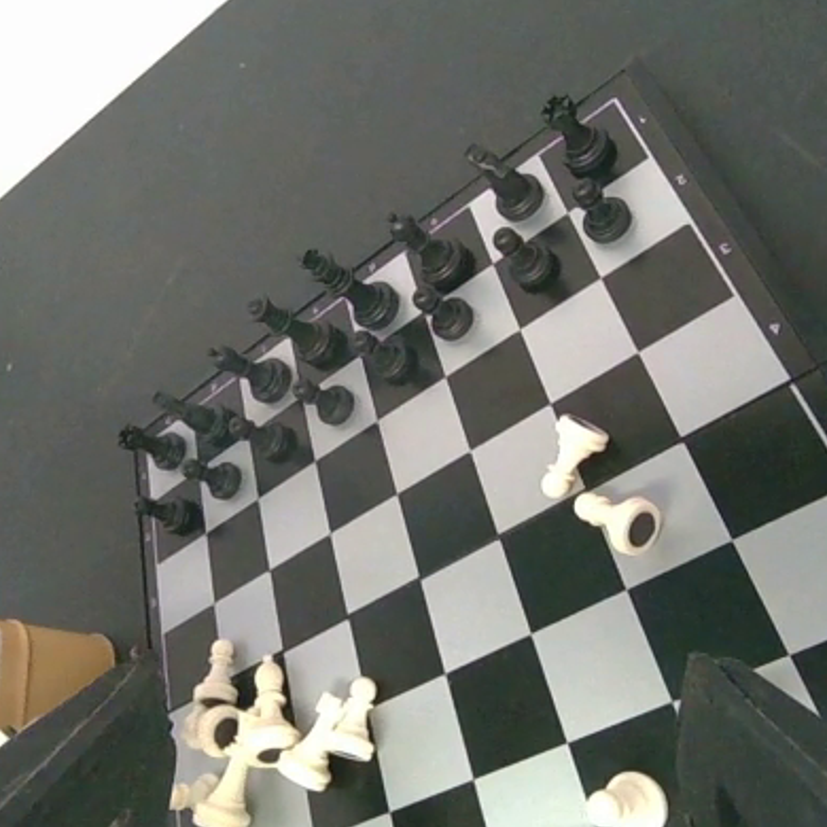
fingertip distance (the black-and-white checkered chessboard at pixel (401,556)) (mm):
184
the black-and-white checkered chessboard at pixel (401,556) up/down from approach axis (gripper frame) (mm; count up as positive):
-91
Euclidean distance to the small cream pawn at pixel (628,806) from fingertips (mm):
130
